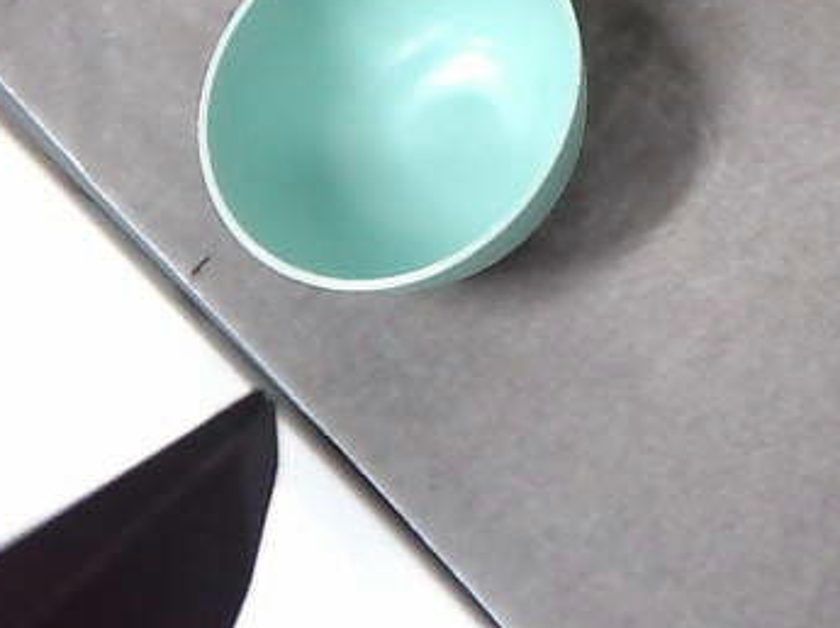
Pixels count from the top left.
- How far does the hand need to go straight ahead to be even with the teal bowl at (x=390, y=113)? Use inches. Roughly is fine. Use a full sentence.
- The axial distance from the jaws to the teal bowl at (x=390, y=113) is 10 inches.
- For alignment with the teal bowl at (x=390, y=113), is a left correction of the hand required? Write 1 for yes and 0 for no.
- 1
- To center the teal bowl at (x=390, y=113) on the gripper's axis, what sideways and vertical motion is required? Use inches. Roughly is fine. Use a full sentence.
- The alignment correction needed for the teal bowl at (x=390, y=113) in gripper coordinates is 2 inches left and 2 inches down.
